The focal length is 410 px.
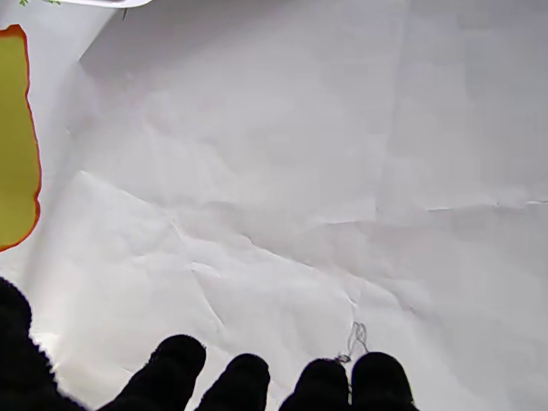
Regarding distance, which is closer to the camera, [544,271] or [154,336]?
[544,271]

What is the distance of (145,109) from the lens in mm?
760

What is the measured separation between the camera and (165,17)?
0.736 m

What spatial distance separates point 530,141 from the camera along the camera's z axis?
1.869 feet

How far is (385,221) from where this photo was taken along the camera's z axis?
2.095 ft

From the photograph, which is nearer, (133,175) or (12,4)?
(133,175)

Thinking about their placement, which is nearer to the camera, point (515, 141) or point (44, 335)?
point (515, 141)

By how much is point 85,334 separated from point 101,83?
0.574 metres

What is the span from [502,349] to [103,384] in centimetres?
78.0

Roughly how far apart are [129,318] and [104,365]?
0.508ft

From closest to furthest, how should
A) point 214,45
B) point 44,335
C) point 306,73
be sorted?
point 306,73
point 214,45
point 44,335

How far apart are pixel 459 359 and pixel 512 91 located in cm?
35.6

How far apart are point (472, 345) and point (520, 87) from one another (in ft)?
1.104

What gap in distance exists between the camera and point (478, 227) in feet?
1.968

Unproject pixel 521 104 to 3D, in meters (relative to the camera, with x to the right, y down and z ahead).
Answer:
(0.291, -0.123, 0.567)

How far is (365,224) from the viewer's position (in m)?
0.648

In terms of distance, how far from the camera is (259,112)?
0.686 m

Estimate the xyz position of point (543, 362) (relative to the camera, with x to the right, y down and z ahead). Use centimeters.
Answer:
(33.3, 19.9, 59.9)

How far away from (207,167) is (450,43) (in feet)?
1.308

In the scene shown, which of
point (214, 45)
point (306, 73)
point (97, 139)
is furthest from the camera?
point (97, 139)

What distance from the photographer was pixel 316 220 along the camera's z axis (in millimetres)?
674

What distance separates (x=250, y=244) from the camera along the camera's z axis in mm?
723

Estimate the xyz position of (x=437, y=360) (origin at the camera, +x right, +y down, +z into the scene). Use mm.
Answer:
(223, 218, 637)
